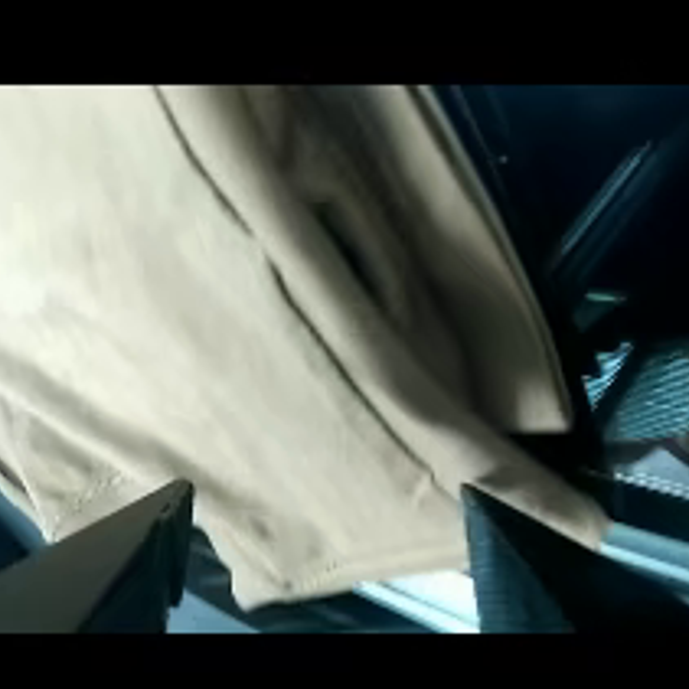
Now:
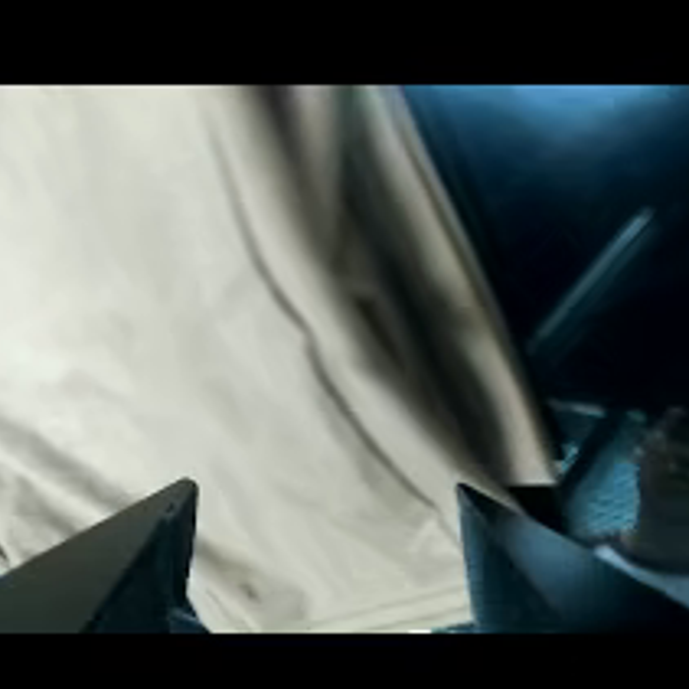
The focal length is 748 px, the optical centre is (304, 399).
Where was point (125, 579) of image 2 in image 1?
on the gripper
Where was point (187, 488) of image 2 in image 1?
on the gripper
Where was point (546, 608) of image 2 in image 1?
on the gripper
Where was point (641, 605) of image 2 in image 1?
on the gripper
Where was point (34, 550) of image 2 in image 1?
[58, 489]
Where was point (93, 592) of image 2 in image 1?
on the gripper
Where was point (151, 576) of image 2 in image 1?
on the gripper
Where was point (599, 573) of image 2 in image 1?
on the gripper
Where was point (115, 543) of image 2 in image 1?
on the gripper
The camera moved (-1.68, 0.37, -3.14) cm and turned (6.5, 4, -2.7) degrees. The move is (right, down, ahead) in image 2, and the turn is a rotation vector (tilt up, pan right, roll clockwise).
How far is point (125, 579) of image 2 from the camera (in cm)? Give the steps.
Match in image 1: it moves with the camera, so can't triangulate
Depth by eye ≈ 12.4 cm
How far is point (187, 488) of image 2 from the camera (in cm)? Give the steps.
Match in image 1: it moves with the camera, so can't triangulate
Depth by eye ≈ 16.0 cm
